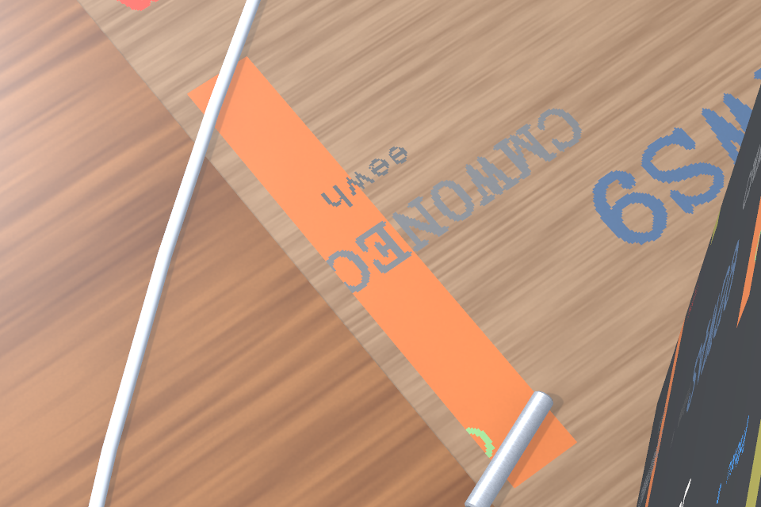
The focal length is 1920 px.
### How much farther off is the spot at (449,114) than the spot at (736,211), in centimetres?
About 18.2 cm further away.

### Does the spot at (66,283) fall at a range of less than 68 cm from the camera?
Yes

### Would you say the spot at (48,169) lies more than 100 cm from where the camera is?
No

